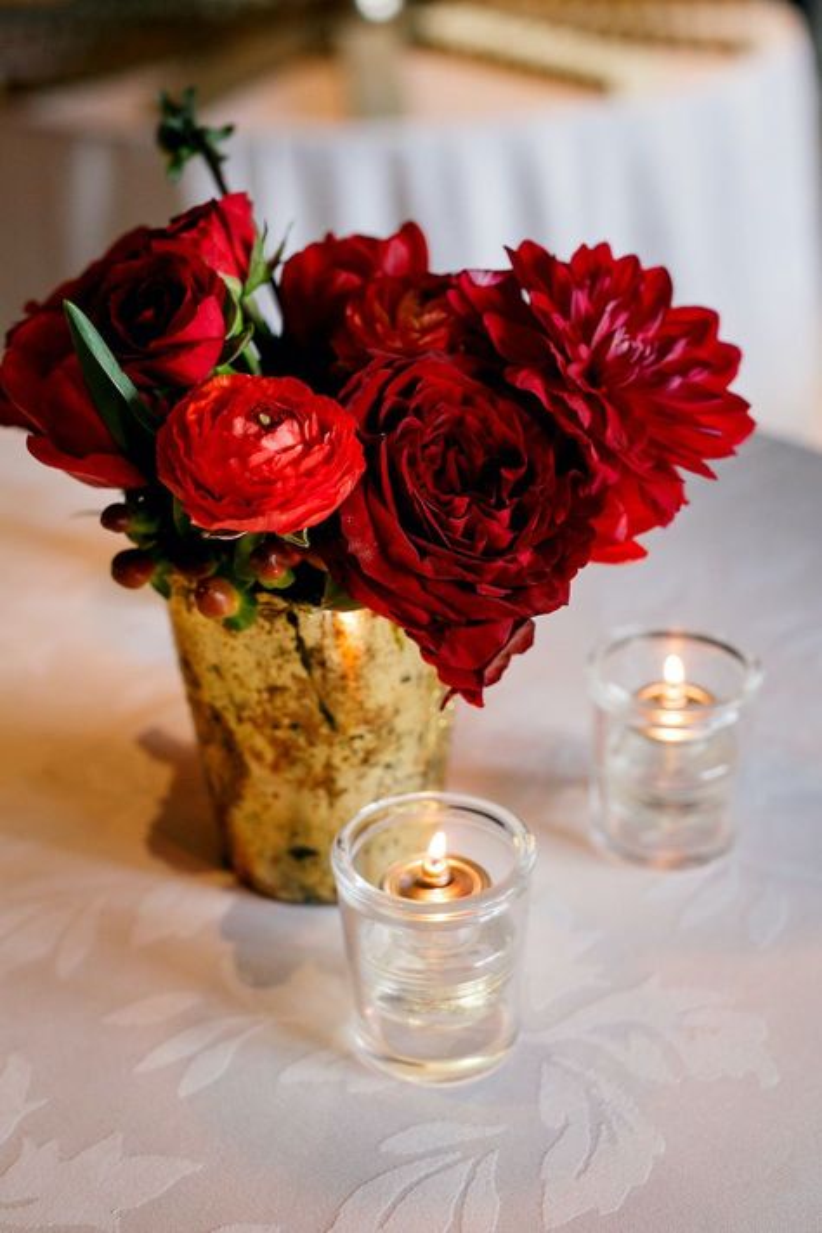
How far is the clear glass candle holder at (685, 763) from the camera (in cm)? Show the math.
Endpoints: (672, 629), (672, 868)
True span ≈ 10.6 cm
Span in the image = 868 - 629 = 239 px
Focal length ≈ 1540 px
Distance = focal length * true span / span in the image = 1540 * 10.6 / 239 = 68.3 cm
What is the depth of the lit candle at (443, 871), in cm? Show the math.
Endpoints: (384, 889), (446, 838)
True span ≈ 3.1 cm
Span in the image = sqrt((446 - 384)^2 + (889 - 838)^2) = 80 px
Distance = focal length * true span / span in the image = 1540 * 3.1 / 80 = 59.7 cm
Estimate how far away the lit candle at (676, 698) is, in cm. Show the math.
Endpoints: (648, 736), (699, 685)
True span ≈ 3.2 cm
Span in the image = sqrt((699 - 648)^2 + (736 - 685)^2) = 72 px
Distance = focal length * true span / span in the image = 1540 * 3.2 / 72 = 68.4 cm
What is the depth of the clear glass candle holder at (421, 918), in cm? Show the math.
Endpoints: (431, 792), (431, 1079)
True span ≈ 10.6 cm
Span in the image = 1079 - 792 = 287 px
Distance = focal length * true span / span in the image = 1540 * 10.6 / 287 = 56.9 cm
